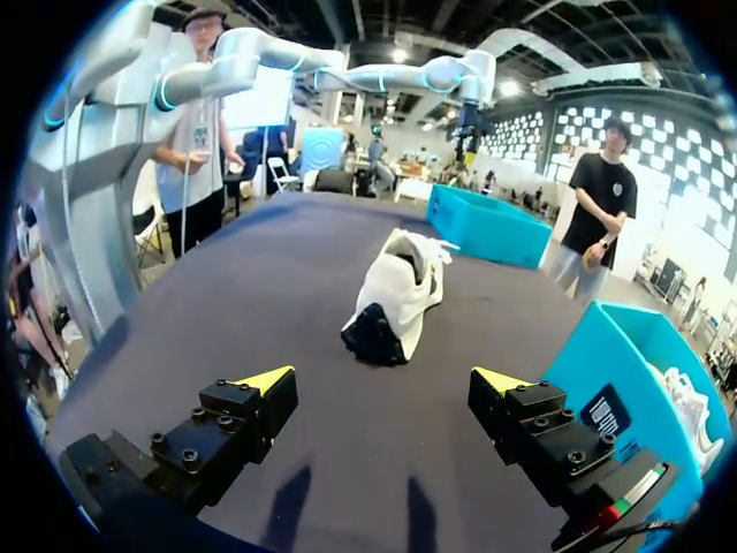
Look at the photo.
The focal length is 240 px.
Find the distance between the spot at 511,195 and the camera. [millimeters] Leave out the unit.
5934

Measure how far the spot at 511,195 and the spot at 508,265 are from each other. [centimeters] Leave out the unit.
672.2

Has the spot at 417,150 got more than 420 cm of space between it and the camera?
yes

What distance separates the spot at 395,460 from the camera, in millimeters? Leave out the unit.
172

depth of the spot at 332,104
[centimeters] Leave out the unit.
470.2

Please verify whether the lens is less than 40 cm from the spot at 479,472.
yes

